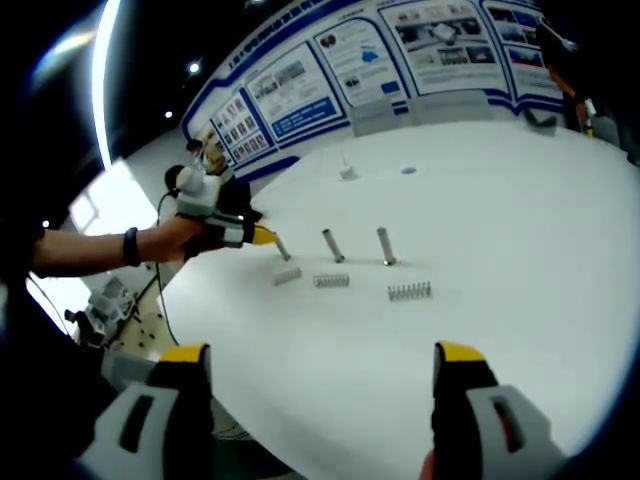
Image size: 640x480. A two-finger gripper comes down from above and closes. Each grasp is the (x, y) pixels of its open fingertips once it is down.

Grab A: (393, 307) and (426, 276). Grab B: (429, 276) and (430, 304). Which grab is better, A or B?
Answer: B

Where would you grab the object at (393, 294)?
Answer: [[409, 313], [411, 273]]

